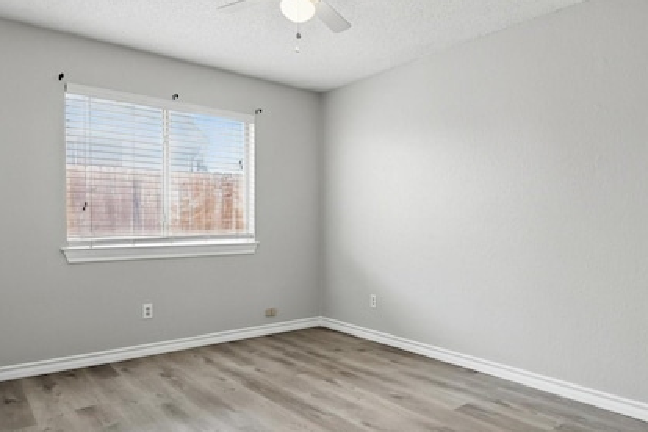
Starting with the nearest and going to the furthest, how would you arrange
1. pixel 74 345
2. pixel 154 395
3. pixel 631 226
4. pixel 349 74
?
pixel 631 226 < pixel 154 395 < pixel 74 345 < pixel 349 74

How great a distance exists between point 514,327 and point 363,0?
2.44 meters

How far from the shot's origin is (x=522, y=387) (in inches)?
125

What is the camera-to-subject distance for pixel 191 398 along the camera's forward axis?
3.17m

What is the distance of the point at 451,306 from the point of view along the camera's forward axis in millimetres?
3810

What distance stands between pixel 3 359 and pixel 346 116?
3.48 meters

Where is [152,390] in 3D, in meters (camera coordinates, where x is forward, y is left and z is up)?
(3.33, 1.13, -1.17)

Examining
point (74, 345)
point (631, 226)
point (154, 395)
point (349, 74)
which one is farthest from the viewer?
point (349, 74)

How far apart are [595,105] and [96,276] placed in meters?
3.82

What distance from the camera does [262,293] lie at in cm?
488

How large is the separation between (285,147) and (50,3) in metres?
2.29

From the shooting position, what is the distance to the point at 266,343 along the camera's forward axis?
178 inches

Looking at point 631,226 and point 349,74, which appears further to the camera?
point 349,74

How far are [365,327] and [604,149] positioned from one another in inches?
108

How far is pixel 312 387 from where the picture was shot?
3.32m

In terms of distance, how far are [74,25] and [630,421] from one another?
449 centimetres

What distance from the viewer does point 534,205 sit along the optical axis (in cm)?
320

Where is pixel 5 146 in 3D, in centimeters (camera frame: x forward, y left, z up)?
(366, 221, 48)

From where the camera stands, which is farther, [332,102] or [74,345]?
[332,102]

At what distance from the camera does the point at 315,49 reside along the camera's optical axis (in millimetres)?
3979

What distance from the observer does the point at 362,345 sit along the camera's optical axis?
4414 mm

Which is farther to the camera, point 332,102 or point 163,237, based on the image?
point 332,102

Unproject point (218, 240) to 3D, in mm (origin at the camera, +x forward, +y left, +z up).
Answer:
(4673, 973, -233)
